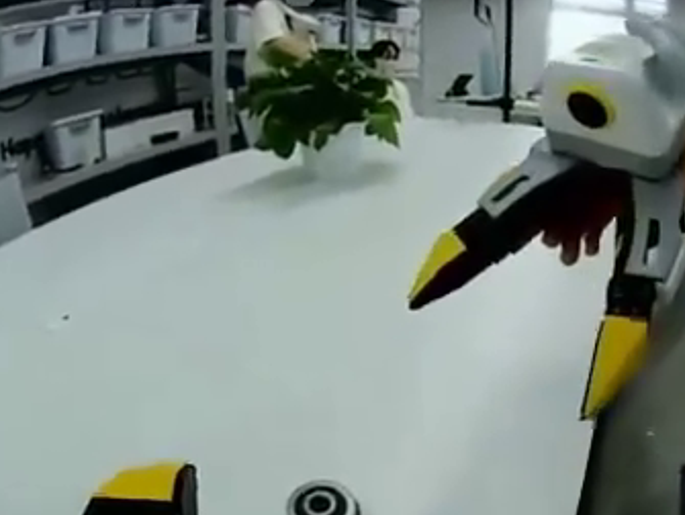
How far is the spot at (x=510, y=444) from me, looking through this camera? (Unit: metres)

0.266

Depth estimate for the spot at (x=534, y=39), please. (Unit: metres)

4.845

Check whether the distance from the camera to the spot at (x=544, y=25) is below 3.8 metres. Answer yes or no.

No

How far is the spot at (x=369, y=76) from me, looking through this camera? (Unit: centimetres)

87.2

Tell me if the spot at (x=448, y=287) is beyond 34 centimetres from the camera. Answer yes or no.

No

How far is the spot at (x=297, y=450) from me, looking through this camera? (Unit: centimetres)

28.7

